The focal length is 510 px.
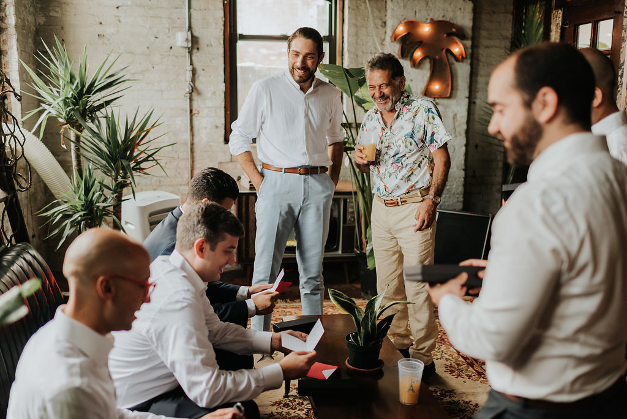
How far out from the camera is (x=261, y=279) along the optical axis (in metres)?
3.02

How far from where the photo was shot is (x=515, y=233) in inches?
37.4

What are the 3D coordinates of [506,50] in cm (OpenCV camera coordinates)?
(196, -161, 518)

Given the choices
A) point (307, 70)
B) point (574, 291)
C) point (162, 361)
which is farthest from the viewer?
point (307, 70)

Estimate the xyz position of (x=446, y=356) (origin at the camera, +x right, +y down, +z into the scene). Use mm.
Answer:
(855, 945, 3291)

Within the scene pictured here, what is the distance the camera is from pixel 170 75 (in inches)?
186

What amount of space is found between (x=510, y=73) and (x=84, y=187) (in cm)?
310

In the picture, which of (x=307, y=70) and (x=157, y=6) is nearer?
(x=307, y=70)

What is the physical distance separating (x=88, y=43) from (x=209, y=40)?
1062 mm

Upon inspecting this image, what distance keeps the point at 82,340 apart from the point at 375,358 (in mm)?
1216

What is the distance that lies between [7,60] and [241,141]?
2359 mm

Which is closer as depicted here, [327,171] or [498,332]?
[498,332]

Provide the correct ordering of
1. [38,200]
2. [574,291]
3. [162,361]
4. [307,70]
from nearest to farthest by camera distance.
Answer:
[574,291] < [162,361] < [307,70] < [38,200]

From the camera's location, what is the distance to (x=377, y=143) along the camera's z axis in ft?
10.1

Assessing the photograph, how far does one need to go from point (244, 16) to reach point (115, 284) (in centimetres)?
421

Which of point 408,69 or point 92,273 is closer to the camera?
point 92,273

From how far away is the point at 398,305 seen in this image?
312 centimetres

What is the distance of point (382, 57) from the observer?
9.39 feet

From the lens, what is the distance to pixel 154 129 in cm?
477

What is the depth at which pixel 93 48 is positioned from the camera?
15.1 ft

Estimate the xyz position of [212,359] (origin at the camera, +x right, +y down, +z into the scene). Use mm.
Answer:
(-313, 462, 1575)

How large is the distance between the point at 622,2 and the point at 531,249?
4014mm

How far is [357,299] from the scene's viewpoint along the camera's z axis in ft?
14.2
